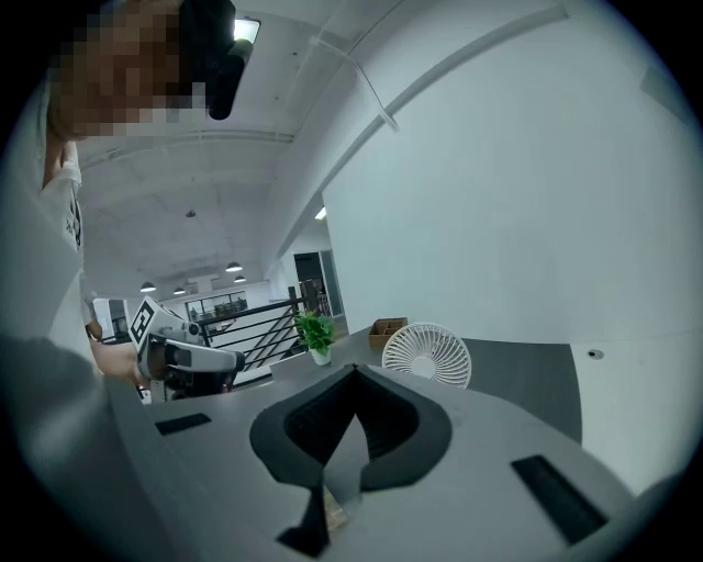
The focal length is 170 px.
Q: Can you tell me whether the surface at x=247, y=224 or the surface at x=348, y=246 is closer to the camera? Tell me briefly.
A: the surface at x=348, y=246
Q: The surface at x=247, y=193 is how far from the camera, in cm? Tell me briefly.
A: It's 302 centimeters away.
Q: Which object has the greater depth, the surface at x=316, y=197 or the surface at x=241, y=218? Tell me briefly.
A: The surface at x=241, y=218 is further.
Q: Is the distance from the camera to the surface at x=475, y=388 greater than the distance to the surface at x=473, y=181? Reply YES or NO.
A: NO
